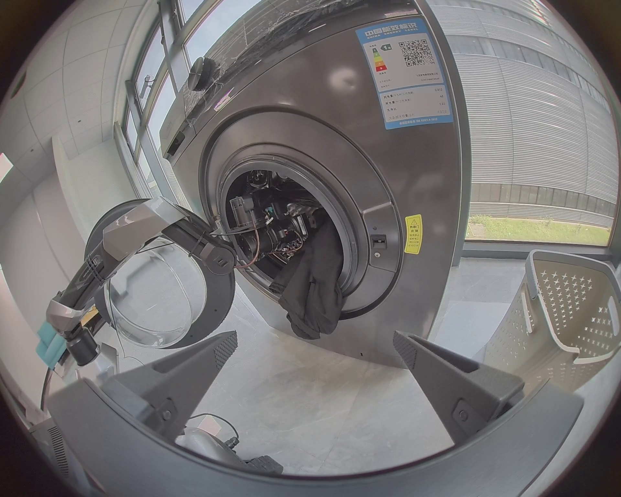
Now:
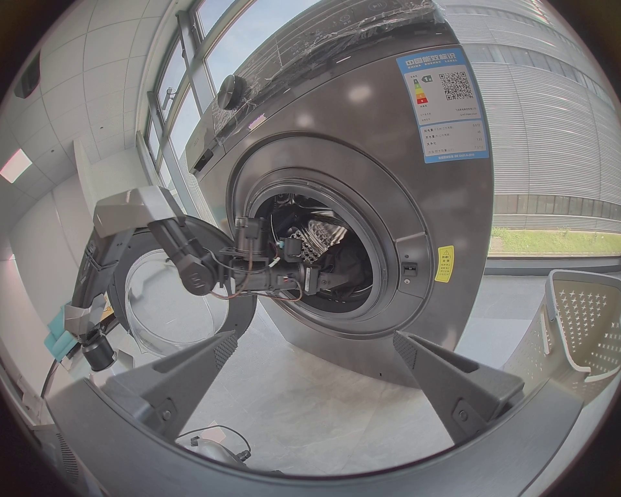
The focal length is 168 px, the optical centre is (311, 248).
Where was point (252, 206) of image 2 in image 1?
[223, 186]
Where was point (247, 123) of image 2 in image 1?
[215, 102]
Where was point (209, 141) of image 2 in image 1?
[180, 124]
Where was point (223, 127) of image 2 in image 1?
[193, 108]
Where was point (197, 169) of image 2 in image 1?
[170, 153]
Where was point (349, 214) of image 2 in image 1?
[315, 187]
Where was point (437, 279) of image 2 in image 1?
[406, 250]
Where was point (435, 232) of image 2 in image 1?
[402, 202]
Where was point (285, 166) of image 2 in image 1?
[252, 143]
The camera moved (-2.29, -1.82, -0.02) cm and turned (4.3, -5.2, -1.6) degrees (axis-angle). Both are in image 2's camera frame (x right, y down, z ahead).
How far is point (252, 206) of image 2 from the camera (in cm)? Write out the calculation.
Match in image 1: (223, 186)
Lens distortion: too large to triangulate
Estimated depth: about 31.8 cm
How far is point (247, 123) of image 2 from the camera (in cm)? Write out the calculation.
Match in image 1: (215, 102)
Lens distortion: too large to triangulate
Estimated depth: about 20.8 cm
